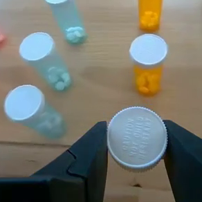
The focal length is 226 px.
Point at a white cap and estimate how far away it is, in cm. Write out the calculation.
Pixel: (137, 137)
Edges: (137, 106), (137, 171)
Size in pixels = 171 - 106 = 65 px
Physical size: about 2.8 cm
Depth = focal length * physical size / size in pixels = 226 * 2.8 / 65 = 9.7 cm
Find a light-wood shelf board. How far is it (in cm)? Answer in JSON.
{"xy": [98, 70], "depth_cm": 23.2}
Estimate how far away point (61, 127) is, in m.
0.20
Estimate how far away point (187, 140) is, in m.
0.08
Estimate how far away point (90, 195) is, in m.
0.06
